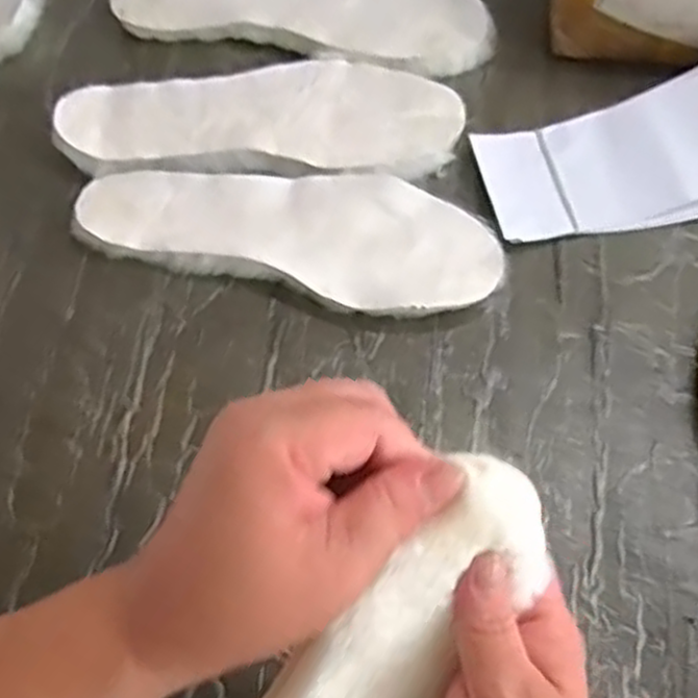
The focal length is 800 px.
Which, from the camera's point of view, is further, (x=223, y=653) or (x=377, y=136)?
(x=377, y=136)

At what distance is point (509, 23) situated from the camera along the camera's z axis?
0.64m

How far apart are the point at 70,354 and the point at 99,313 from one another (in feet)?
0.11

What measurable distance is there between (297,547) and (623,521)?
267 mm

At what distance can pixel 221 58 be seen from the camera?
2.094ft

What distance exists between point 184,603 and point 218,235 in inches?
13.00

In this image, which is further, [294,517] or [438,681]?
[438,681]

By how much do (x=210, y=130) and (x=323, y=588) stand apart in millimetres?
408

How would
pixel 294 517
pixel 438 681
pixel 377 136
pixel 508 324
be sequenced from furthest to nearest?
pixel 377 136 → pixel 508 324 → pixel 438 681 → pixel 294 517

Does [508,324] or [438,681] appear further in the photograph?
[508,324]

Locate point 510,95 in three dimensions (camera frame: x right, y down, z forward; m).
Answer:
(0.118, -0.179, 0.610)

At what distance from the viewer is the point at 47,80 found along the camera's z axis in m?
0.63

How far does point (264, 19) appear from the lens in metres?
0.62

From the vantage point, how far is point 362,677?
0.902 feet

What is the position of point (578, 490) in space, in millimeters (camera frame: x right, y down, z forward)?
(134, 83, 453)

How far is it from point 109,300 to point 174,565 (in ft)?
1.02

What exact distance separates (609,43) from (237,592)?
509mm

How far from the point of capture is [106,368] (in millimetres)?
502

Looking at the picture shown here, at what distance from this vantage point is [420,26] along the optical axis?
2.018 feet

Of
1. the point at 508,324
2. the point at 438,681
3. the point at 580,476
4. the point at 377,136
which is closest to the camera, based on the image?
the point at 438,681

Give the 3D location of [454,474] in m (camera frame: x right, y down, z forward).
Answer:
(0.035, 0.042, 0.259)

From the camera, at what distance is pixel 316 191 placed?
0.55 meters

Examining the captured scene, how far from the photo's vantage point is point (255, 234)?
535 millimetres
